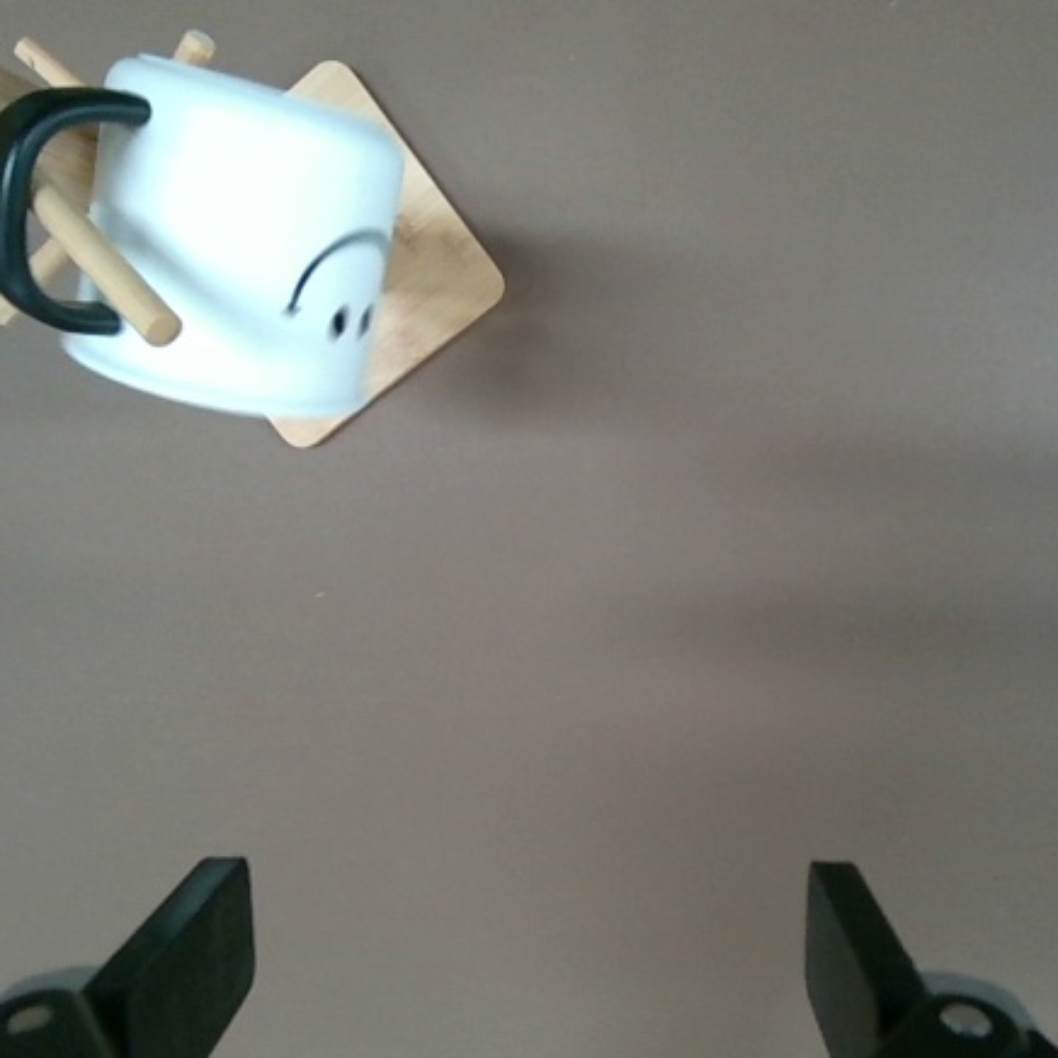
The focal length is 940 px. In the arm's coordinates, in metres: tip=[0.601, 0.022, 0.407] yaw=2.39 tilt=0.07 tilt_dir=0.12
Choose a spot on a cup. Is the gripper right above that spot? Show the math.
Cup: at (246, 195)
Where the gripper would land: (606, 561)
Offset right in the picture ≈ -0.083 m
Offset up in the picture ≈ 0.146 m
Picture right, in the arm's axes = (cos(yaw), sin(yaw)) = (cos(2.39), sin(2.39)) = (-0.731, 0.683)
Picture up, in the arm's axes = (-sin(yaw), cos(yaw)) = (-0.683, -0.731)
Move = offset right · picture right + offset up · picture up = -0.083 · (-0.731, 0.683) + 0.146 · (-0.683, -0.731) = (-0.039, -0.163) m
Target = tip + move = (0.601, 0.022) + (-0.039, -0.163) = (0.562, -0.141) m
Length of the move = √((-0.039)² + (-0.163)²) = 0.168 m
Lined up (within 0.02 m)? 0.168 ≥ 0.02, so no
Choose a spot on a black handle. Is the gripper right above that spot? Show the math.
Black handle: at (25, 127)
Where the gripper would land: (606, 561)
Offset right in the picture ≈ -0.125 m
Offset up in the picture ≈ 0.157 m
Picture right, in the arm's axes = (cos(yaw), sin(yaw)) = (cos(2.39), sin(2.39)) = (-0.731, 0.683)
Picture up, in the arm's axes = (-sin(yaw), cos(yaw)) = (-0.683, -0.731)
Move = offset right · picture right + offset up · picture up = -0.125 · (-0.731, 0.683) + 0.157 · (-0.683, -0.731) = (-0.016, -0.200) m
Target = tip + move = (0.601, 0.022) + (-0.016, -0.200) = (0.585, -0.178) m
Length of the move = √((-0.016)² + (-0.200)²) = 0.201 m
Lined up (within 0.02 m)? 0.201 ≥ 0.02, so no
